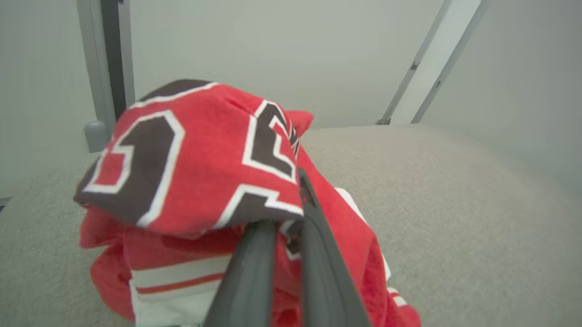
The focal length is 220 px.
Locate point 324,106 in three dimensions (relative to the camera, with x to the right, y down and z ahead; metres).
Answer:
(0.134, -0.208, 0.837)

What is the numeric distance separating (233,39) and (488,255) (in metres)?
0.582

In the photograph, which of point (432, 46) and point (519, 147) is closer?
point (519, 147)

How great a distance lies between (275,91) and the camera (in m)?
0.665

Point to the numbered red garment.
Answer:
[204, 160]

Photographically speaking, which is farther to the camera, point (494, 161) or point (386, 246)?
point (494, 161)

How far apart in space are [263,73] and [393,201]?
49.5 centimetres

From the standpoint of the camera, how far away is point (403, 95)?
40.21 inches

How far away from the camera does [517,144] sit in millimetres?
663

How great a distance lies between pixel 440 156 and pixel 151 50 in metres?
0.593

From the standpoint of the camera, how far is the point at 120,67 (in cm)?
42.0

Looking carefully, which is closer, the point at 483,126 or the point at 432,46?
the point at 483,126

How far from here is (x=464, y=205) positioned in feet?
0.921

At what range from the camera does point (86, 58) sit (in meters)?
0.381

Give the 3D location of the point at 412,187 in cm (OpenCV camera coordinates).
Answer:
(16.0, 3.3, 28.6)

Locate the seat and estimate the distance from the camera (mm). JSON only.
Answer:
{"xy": [455, 204], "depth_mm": 275}

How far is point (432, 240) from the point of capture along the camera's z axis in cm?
21.2

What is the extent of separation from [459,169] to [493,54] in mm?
627

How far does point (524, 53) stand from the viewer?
62.7 cm
